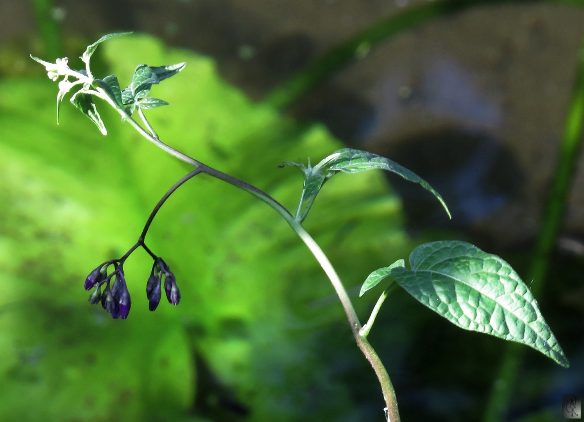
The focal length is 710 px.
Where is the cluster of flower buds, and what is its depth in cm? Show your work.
Pixel: (121, 291)
Edge pixels: (86, 289), (176, 285)
Apparent size = √((176 - 86)² + (289 - 285)²) = 90 px
Real size ≈ 2.7 cm
Distance = focal length × real size / apparent size = 710 × 2.7 / 90 = 21.3 cm
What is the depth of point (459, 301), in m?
0.188
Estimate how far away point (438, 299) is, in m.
0.189
